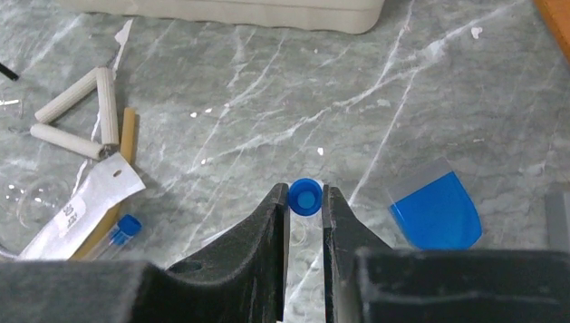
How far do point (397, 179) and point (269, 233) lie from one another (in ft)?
0.541

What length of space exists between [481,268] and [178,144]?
262mm

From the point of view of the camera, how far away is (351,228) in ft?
0.333

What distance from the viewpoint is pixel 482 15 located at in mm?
268

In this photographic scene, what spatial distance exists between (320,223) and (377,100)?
0.092 meters

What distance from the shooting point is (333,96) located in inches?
10.63

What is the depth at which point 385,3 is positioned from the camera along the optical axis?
0.283 m

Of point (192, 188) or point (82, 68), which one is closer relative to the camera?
point (192, 188)

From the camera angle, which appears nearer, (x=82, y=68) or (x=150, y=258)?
(x=150, y=258)

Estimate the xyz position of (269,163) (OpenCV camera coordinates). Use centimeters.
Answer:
(-1.0, 0.1, 26.5)

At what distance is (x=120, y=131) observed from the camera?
0.287 metres

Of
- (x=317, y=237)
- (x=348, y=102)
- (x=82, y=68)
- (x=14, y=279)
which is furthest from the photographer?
(x=82, y=68)

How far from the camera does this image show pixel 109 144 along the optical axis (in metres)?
0.282

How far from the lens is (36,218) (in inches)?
10.90

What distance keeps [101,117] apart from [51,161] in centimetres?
4.9

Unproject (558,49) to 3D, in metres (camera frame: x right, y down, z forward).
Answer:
(0.191, -0.078, 0.253)

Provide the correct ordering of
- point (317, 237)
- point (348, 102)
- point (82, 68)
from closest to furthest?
point (317, 237), point (348, 102), point (82, 68)

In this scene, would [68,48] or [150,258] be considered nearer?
[150,258]

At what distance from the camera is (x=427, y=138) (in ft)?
0.827

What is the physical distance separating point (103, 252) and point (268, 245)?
0.197m

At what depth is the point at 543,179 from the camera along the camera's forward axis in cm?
23.4

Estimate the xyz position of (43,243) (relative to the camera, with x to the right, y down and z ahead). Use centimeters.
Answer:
(-14.2, 4.9, 24.8)

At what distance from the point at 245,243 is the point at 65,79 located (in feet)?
0.900
